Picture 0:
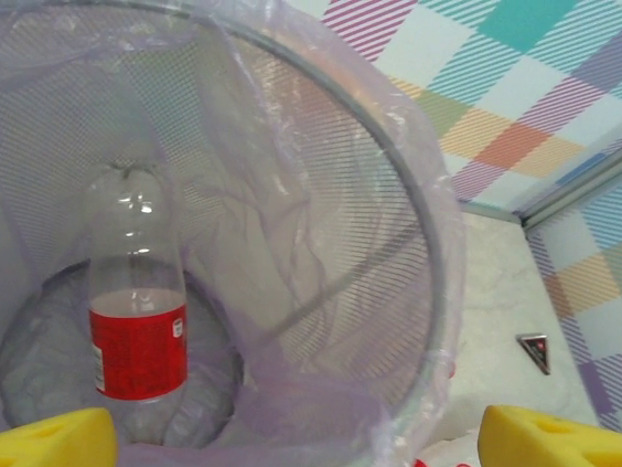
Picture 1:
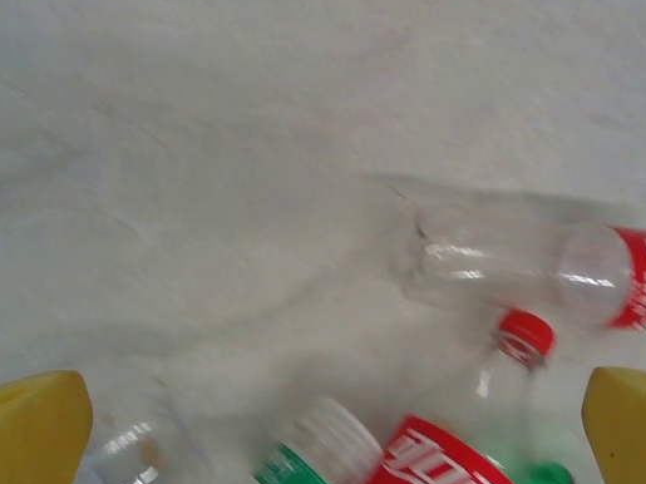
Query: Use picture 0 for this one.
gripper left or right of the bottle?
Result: right
